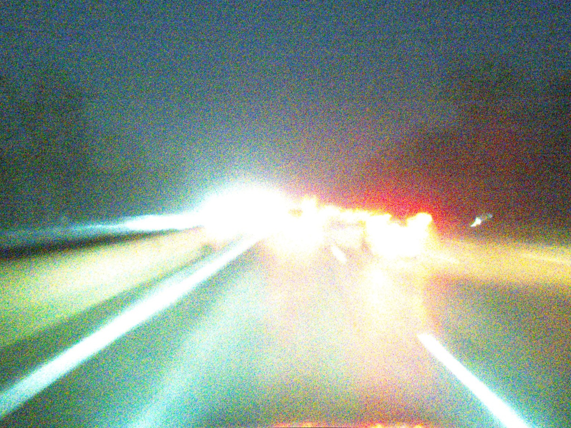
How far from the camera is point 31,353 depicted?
6.33m

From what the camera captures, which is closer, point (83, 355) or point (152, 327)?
point (83, 355)

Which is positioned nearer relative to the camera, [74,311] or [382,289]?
[74,311]

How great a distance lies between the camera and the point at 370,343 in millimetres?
6752

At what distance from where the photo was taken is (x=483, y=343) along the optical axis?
6.81 m

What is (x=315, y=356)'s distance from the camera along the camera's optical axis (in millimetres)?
6223

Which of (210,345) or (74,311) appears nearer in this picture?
(210,345)

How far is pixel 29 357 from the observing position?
615 cm

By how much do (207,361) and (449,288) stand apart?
284 inches

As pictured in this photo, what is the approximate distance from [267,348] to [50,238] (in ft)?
26.1

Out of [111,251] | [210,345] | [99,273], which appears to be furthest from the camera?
[111,251]

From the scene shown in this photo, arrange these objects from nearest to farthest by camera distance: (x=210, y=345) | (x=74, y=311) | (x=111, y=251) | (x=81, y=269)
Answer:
(x=210, y=345) → (x=74, y=311) → (x=81, y=269) → (x=111, y=251)

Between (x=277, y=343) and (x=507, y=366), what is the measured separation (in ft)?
8.20

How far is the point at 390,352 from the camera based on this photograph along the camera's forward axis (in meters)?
6.35

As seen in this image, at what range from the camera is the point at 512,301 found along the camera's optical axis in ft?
32.7

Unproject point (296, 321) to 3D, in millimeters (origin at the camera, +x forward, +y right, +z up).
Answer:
(7887, 148, -1405)

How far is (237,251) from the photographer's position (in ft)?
74.2

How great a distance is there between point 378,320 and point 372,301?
167 centimetres

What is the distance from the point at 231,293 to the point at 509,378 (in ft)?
20.7

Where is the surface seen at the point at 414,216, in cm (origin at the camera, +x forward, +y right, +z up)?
(1805, 409, -8)

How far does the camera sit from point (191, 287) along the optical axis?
463 inches

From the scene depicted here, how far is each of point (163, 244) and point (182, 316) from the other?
278 inches

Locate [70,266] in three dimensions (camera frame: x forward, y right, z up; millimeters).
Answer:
(8967, -3276, -769)
